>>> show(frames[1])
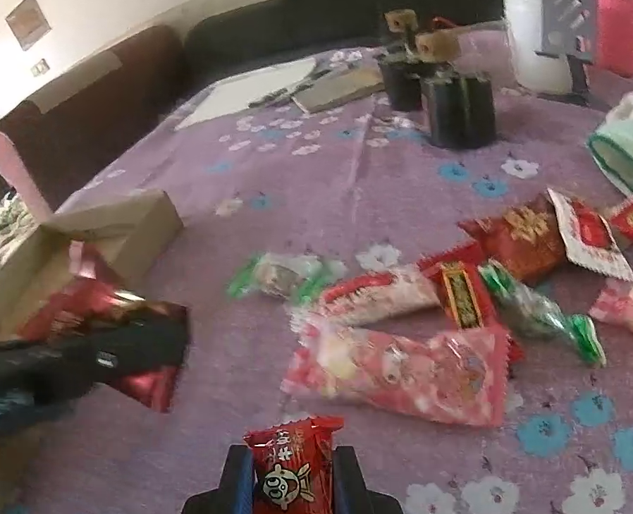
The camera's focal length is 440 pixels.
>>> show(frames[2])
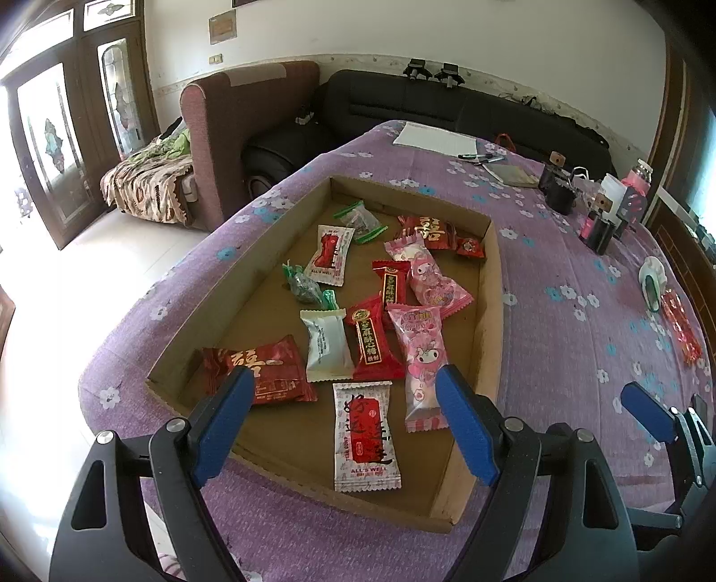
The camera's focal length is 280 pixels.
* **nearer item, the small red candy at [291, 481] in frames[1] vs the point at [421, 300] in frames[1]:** small red candy at [291, 481] in frames[1]
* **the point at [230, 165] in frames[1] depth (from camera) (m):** 0.43
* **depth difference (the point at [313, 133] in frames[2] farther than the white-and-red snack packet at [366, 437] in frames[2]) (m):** 1.19
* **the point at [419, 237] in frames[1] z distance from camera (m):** 0.26
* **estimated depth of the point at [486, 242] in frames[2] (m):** 0.27
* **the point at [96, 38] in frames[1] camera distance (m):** 1.92
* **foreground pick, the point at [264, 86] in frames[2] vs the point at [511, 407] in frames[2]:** point at [511, 407] in frames[2]
